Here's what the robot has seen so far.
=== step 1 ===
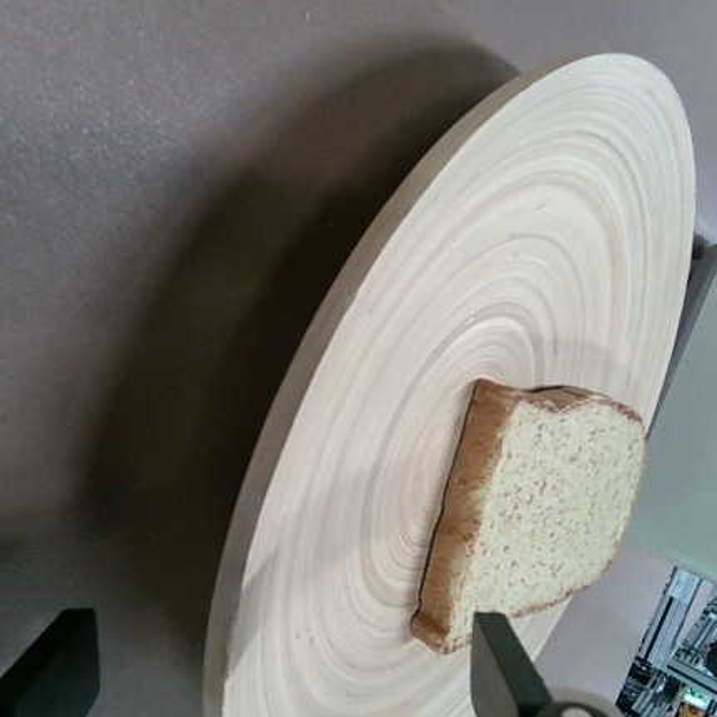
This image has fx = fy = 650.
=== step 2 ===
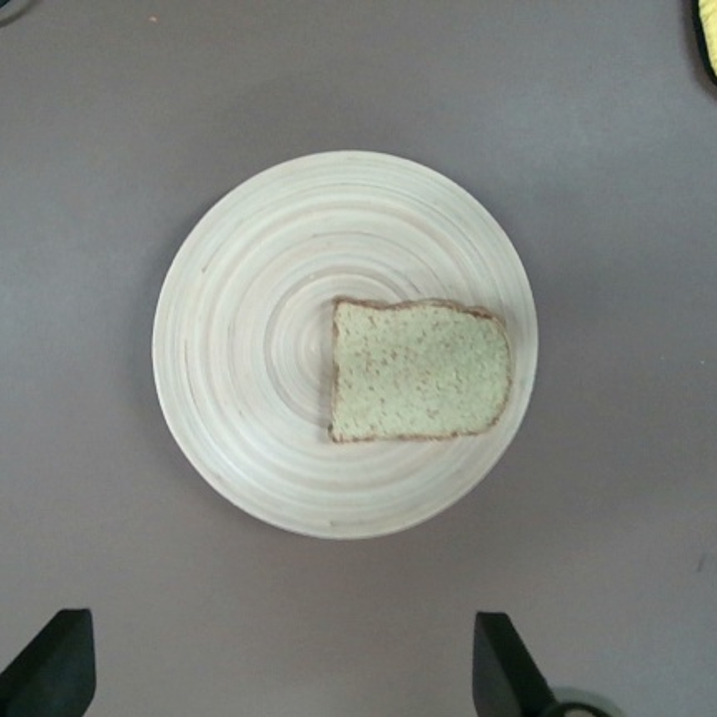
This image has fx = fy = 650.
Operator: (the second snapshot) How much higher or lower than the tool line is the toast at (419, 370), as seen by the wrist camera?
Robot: 2.4 in up in the tool frame.
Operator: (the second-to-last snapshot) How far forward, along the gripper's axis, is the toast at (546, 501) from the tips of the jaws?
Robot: About 4.8 in, forward only.
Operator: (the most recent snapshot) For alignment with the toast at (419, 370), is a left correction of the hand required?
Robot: no
